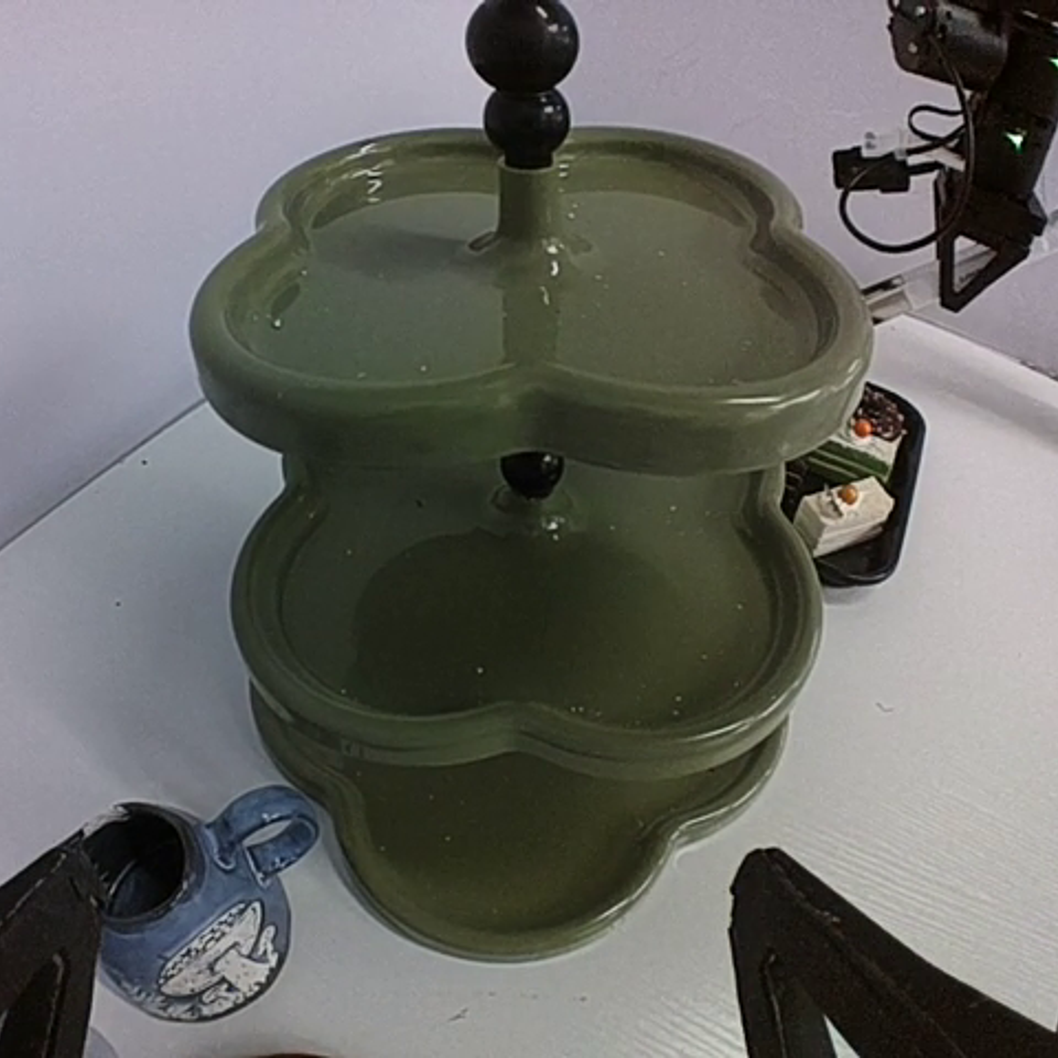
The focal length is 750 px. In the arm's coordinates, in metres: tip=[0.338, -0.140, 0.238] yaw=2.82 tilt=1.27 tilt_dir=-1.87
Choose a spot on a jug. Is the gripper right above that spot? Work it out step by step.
Jug: pixel (188, 893)
Going straight down, the gripper lands: below the image
Gap right in the image ≈ -0.093 m
Gap up in the image ≈ 0.051 m
Image right, in the arm's axes = (cos(yaw), sin(yaw)) = (cos(2.82), sin(2.82)) = (-0.949, 0.316)
Image up, in the arm's axes = (-sin(yaw), cos(yaw)) = (-0.316, -0.949)
Move = gap right * image right + gap up * image up = -0.093 * (-0.949, 0.316) + 0.051 * (-0.316, -0.949) = (0.072, -0.078) m
Goal = tip + move = (0.338, -0.140) + (0.072, -0.078) = (0.410, -0.218) m
Distance to move = sqrt(0.072^2 + (-0.078)^2) = 0.106 m
Lined up (within 0.02 m)? 0.106 >= 0.02, so no
